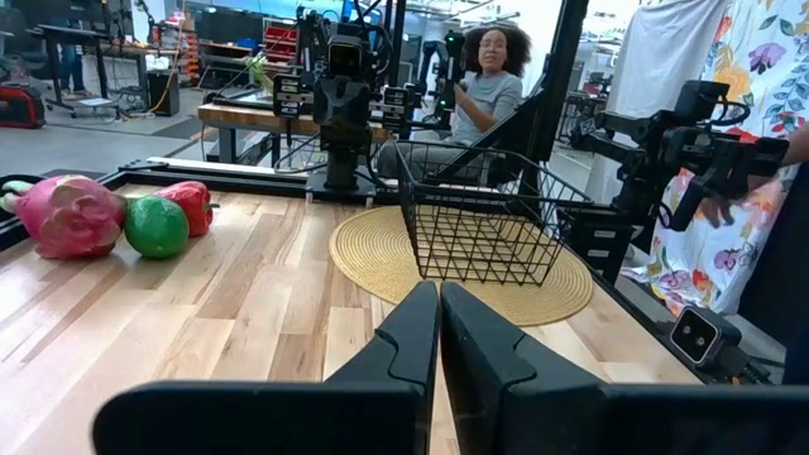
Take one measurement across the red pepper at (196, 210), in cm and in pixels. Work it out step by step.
Actual size ≈ 6.6 cm
Endpoints: (175, 184), (209, 225)
Apparent size = √((209 - 175)² + (225 - 184)²) = 53 px
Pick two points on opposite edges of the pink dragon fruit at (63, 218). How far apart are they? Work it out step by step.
Actual size ≈ 8.7 cm
Endpoints: (63, 176), (63, 258)
Apparent size = 258 - 176 = 82 px
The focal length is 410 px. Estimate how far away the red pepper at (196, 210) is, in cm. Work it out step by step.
Distance = focal length × actual size / apparent size = 410 × 6.6 / 53 = 51.1 cm
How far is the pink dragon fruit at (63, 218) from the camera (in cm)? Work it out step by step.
Distance = focal length × actual size / apparent size = 410 × 8.7 / 82 = 43.5 cm
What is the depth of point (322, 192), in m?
0.723
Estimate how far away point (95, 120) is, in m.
4.573
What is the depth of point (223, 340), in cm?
36.2
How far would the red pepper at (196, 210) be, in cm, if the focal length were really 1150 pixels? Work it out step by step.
Distance = focal length × actual size / apparent size = 1150 × 6.6 / 53 = 143.2 cm
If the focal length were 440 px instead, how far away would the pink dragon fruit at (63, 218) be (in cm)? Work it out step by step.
Distance = focal length × actual size / apparent size = 440 × 8.7 / 82 = 46.7 cm
